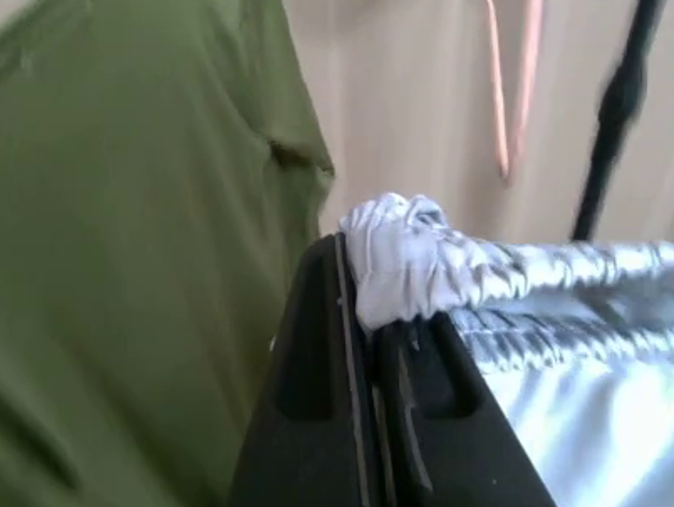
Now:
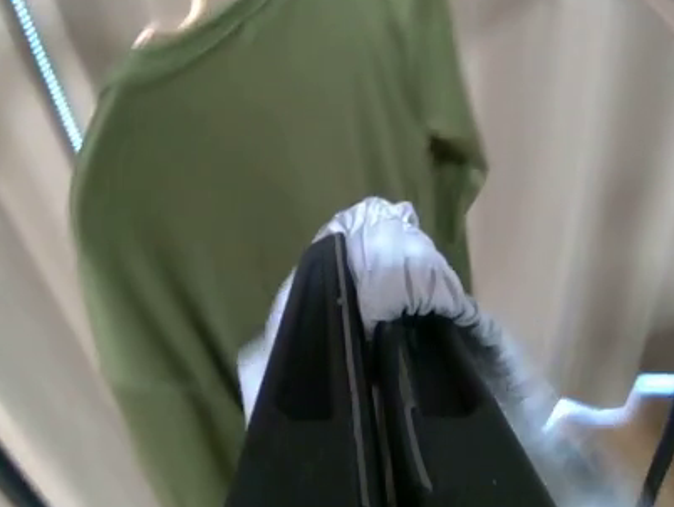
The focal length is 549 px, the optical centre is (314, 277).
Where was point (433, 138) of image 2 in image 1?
[275, 146]
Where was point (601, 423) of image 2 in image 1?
hidden
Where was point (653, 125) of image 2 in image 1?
[510, 118]
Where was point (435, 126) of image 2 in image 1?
[276, 134]
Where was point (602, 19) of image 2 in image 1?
[457, 16]
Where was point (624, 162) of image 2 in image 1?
[486, 154]
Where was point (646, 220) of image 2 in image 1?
[508, 208]
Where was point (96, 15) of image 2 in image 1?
out of view
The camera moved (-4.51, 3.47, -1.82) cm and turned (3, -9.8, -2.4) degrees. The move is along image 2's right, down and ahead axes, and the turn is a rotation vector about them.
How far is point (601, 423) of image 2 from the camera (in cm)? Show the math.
In image 1: hidden, so can't triangulate
Depth ~ 104.4 cm
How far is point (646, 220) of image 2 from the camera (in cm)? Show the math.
In image 1: (508, 208)
Lens distortion: small
Without the rotation = (508, 208) rotated by (-3, 9.8, 2.4) degrees = (623, 244)
Shift in y = 244 - 220 = 24 px
Pixels from centre = 244 - 277 = -33 px
Depth = (focal length * move down - pixels from centre * move ahead) / shift = (549 * 3.47 - (-33) * (-1.82)) / 24 = (1905.03 - 60.06) / 24 = 1844.97 / 24 = 76.9 cm
